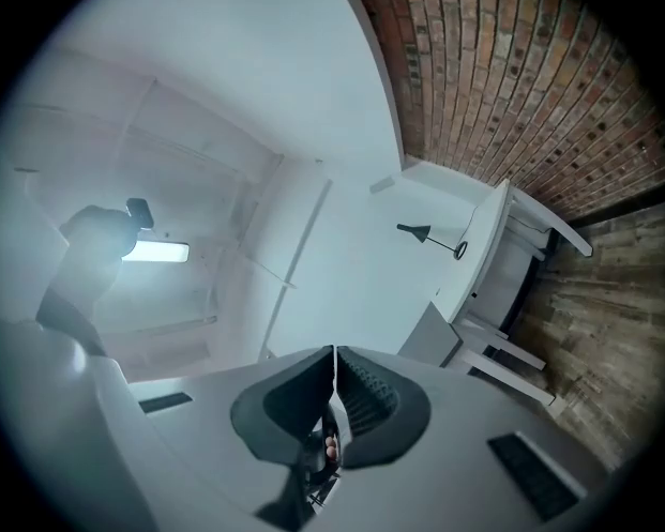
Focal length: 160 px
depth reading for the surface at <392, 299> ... 123 cm.
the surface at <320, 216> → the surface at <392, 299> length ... 102 cm.
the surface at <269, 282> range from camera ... 179 cm.
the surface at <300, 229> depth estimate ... 161 cm.
